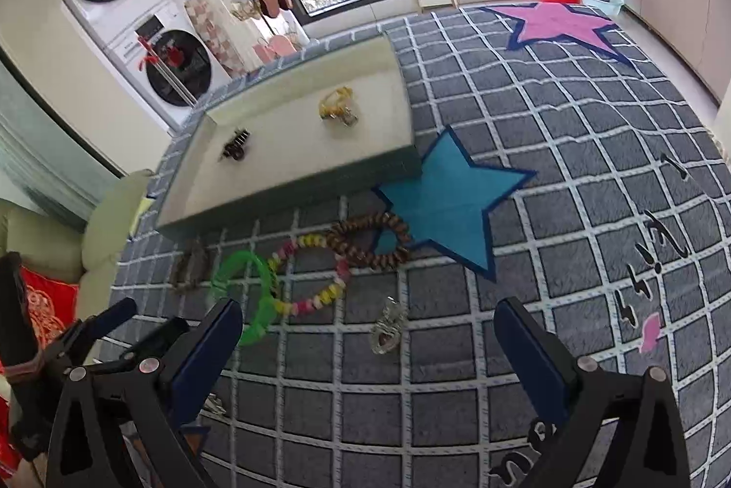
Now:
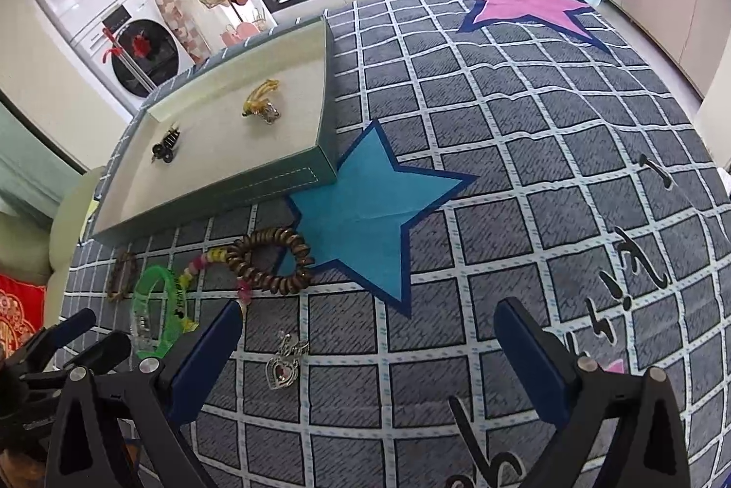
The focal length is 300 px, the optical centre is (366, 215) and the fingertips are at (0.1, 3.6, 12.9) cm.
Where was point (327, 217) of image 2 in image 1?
[416, 205]
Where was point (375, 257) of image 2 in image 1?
[463, 236]
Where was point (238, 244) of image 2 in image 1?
[337, 228]
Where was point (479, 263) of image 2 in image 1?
[545, 238]
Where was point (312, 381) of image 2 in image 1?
[413, 344]
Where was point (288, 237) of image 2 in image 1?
[390, 220]
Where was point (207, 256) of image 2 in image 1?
[298, 242]
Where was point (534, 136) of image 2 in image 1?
[578, 139]
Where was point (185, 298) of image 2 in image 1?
[277, 280]
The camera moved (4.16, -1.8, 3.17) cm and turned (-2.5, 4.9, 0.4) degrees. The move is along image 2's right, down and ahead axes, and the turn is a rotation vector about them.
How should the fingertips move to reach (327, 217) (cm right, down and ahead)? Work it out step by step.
In image 1: (416, 205)
Lens distortion: small
Corrected for the turn = (416, 205) rotated by (2.5, -4.9, -0.4) degrees = (390, 192)
Shift in x = 390 - 327 = 63 px
Pixels from centre = 390 - 366 = 24 px
Depth = (focal length * move right - pixels from centre * move ahead) / shift = (300 * 4.16 - 24 * 3.17) / 63 = (1248 - 76.08) / 63 = 1171.92 / 63 = 18.6 cm
Right of the camera = (x - centre x) * depth / focal length = (327 - 366) * 18.6 / 300 = -2.4 cm
Down from the camera = (y - centre y) * depth / focal length = (217 - 215) * 18.6 / 300 = 0.1 cm
Offset = (right, down, depth) - fingertips = (-2.4, 0.1, 18.6) - (0.1, 3.6, 12.9) = (-2.5, -3.5, 5.7) cm
Between the fingers? no
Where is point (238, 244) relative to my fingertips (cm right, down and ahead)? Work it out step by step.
In image 1: (337, 228)
Lens distortion: too large to triangulate
Depth ~ 18.0 cm
Right of the camera ~ -8.3 cm
Down from the camera ~ 1.9 cm
Offset = (right, down, depth) - fingertips = (-8.3, 1.9, 18.0) - (0.1, 3.6, 12.9) = (-8.4, -1.7, 5.1) cm
Between the fingers? no
